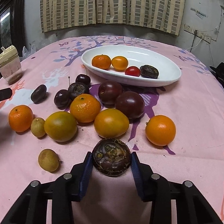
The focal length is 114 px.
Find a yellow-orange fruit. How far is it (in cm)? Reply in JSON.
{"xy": [111, 123], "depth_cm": 12.5}
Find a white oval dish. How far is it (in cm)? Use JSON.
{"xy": [163, 61], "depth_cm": 28.5}
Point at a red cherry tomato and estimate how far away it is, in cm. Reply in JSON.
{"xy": [132, 71], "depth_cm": 20.0}
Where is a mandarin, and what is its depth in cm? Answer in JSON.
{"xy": [85, 108], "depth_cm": 13.8}
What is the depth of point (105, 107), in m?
0.18
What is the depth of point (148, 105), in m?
0.18
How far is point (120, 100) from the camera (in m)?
0.15
